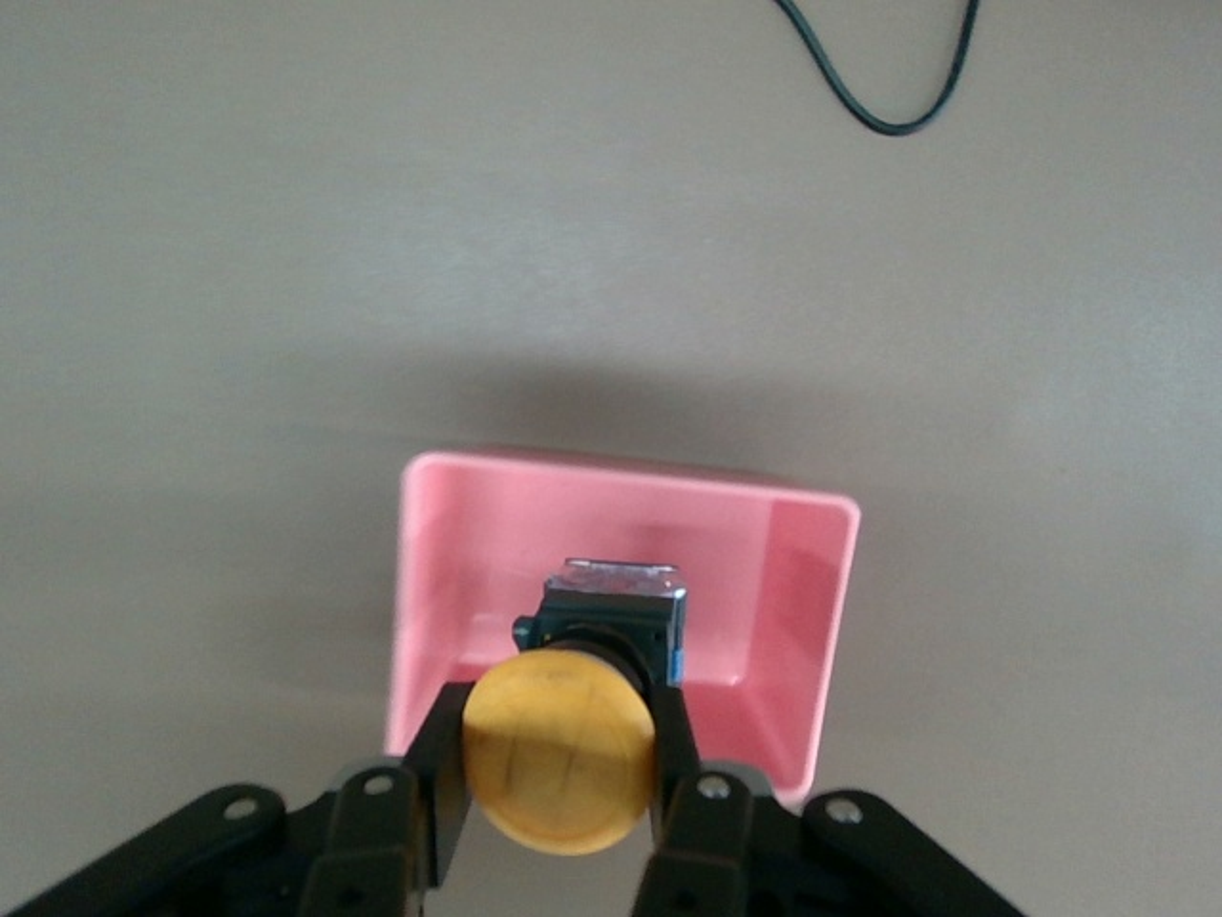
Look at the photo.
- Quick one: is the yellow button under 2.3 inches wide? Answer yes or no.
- Yes.
